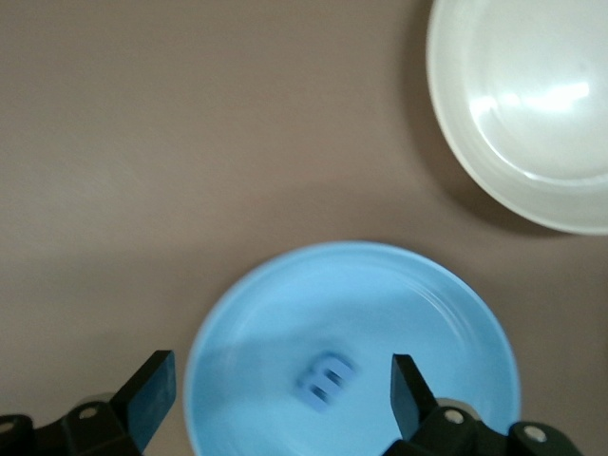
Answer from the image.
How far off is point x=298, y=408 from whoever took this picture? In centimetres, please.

Point x=298, y=408 appears at a camera distance of 23.6 cm.

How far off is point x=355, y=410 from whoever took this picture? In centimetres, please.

Point x=355, y=410 appears at a camera distance of 23.9 cm.

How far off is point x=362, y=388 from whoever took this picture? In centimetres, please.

Point x=362, y=388 appears at a camera distance of 23.8 cm.

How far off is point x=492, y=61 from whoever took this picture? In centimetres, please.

Point x=492, y=61 appears at a camera distance of 21.4 cm.

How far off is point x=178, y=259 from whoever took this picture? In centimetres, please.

Point x=178, y=259 appears at a camera distance of 23.6 cm.

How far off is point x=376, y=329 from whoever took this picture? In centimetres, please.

Point x=376, y=329 appears at a camera distance of 23.3 cm.

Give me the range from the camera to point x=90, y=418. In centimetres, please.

The camera sees point x=90, y=418 at a depth of 10.1 cm.

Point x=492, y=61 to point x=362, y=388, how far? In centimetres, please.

The Euclidean distance from point x=492, y=61 to point x=362, y=388 measures 21.6 cm.

